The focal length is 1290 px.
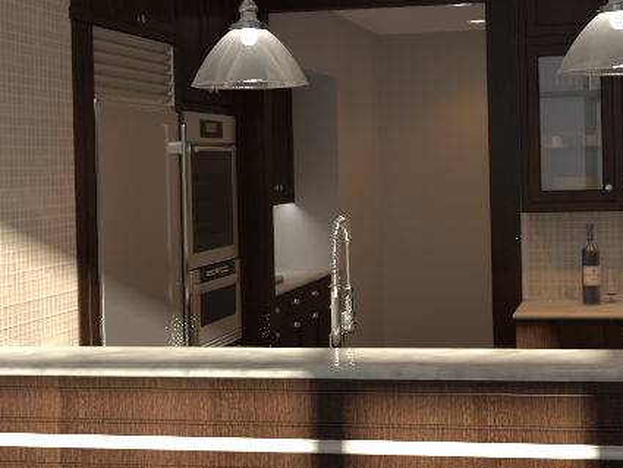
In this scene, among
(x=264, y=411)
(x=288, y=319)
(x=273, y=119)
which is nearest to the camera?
(x=264, y=411)

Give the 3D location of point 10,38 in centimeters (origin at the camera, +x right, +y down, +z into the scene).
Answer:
(-96, -62, 413)

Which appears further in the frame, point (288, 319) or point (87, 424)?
point (288, 319)

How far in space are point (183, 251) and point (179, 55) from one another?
87cm

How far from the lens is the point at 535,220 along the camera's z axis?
6345 mm

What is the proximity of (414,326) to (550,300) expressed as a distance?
3.91 metres

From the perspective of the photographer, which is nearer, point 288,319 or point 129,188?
point 129,188

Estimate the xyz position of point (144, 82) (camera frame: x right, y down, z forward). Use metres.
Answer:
(-0.69, -0.62, 5.33)

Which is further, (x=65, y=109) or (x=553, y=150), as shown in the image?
(x=553, y=150)

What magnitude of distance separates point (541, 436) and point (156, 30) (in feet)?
9.60

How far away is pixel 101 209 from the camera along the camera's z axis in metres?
4.83

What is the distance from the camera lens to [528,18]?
6.00 m

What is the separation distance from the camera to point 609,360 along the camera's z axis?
10.4 feet

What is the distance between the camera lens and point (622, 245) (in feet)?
20.5

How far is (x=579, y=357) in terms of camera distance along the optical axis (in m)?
3.23

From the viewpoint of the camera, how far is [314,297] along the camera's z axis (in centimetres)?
800

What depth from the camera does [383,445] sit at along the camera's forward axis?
3179 mm

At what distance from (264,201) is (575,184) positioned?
5.31 feet

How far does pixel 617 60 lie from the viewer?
123 inches

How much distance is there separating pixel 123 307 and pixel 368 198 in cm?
472

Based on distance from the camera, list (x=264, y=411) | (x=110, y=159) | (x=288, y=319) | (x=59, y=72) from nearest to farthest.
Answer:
(x=264, y=411)
(x=59, y=72)
(x=110, y=159)
(x=288, y=319)

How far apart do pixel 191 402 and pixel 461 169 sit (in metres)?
6.86

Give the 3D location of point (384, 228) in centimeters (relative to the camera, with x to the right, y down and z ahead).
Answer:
(57, -5, 1012)
